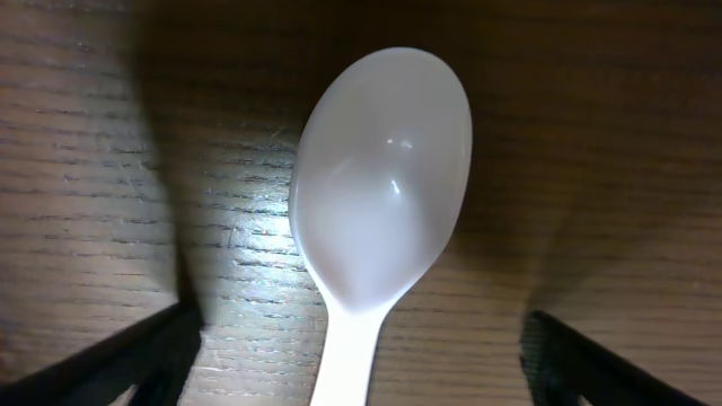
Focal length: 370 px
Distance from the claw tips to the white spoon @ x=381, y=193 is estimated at 1.7 inches.
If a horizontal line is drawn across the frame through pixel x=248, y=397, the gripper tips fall above it.
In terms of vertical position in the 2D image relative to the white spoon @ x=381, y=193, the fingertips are further down.
